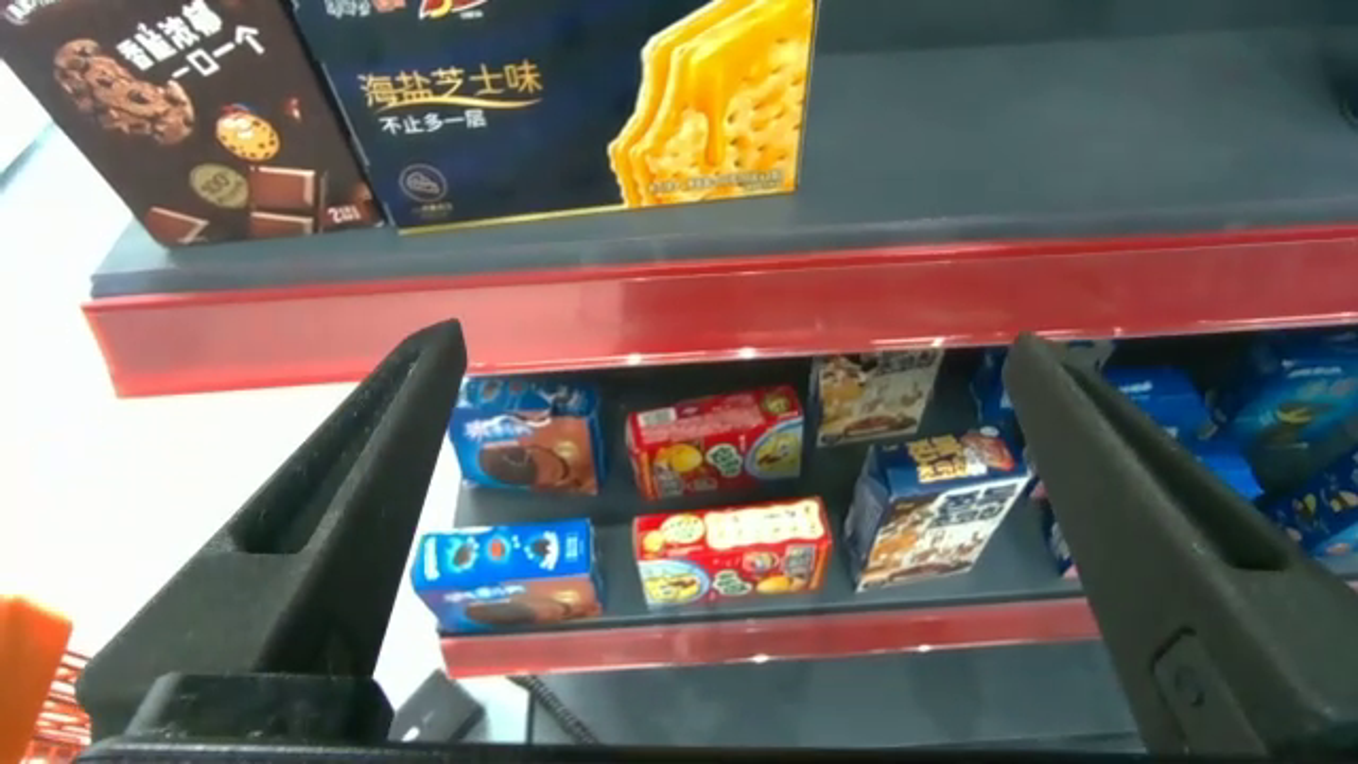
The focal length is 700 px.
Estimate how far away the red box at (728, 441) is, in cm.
60.6
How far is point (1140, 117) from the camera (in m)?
0.300
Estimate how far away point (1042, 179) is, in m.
0.273
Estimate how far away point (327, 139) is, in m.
0.247
